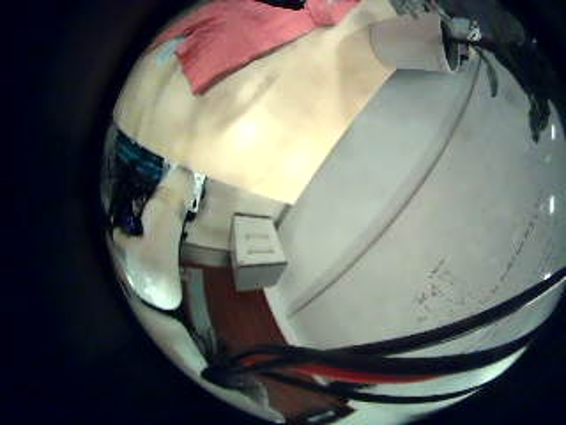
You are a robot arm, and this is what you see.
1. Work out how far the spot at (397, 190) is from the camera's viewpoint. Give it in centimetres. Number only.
70.9
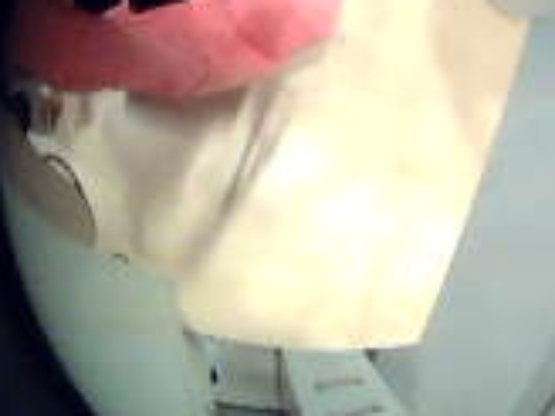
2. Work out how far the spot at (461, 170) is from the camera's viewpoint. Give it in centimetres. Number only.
27.6
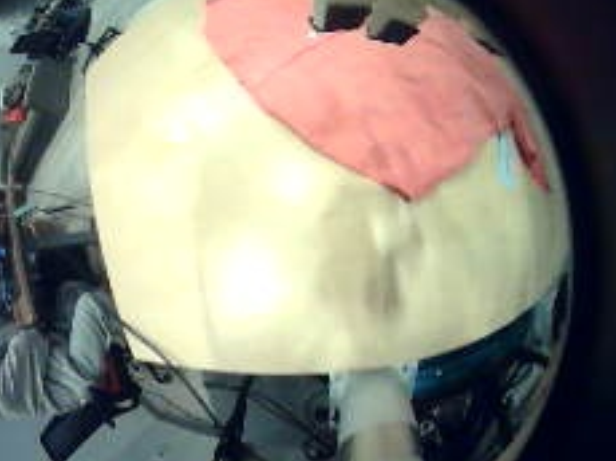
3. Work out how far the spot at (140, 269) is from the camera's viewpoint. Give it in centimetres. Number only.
23.7
